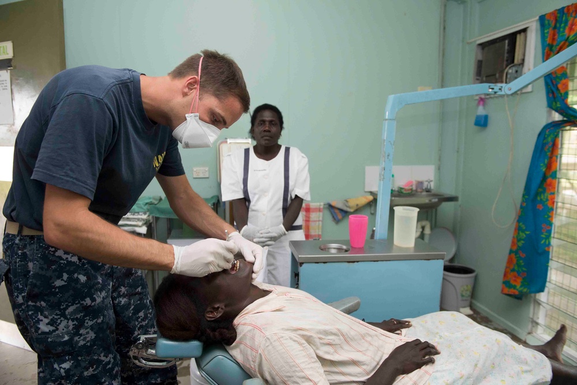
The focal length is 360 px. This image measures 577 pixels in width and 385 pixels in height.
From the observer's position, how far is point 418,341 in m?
1.21

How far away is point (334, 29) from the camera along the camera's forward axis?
10.4 feet

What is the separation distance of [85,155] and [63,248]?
24 cm

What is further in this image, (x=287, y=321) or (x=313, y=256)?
(x=313, y=256)

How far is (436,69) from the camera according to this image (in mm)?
3400

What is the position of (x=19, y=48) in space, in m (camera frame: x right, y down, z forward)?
(-1.86, -0.99, 2.48)

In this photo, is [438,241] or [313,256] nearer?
[313,256]

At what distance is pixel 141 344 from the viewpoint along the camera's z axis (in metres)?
1.10

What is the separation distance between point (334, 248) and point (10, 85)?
251 cm

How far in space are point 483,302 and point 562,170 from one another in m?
1.33

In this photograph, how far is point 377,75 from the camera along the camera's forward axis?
10.8 feet

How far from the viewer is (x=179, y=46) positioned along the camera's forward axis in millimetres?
2986

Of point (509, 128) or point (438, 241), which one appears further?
point (438, 241)

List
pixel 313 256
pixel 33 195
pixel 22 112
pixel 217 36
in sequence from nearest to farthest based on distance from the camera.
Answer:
pixel 33 195 → pixel 313 256 → pixel 22 112 → pixel 217 36

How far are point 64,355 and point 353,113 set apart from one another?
2829 mm

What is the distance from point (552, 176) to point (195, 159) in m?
2.61

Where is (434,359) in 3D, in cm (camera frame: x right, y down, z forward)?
(47, 54, 117)

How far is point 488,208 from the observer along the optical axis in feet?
9.86

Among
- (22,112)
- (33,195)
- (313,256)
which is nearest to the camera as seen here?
(33,195)

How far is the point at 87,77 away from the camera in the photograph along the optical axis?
97 centimetres

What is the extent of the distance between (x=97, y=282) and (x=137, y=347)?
0.82ft

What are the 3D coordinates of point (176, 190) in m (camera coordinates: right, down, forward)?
(-0.48, -0.01, 1.54)

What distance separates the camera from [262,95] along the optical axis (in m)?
3.14
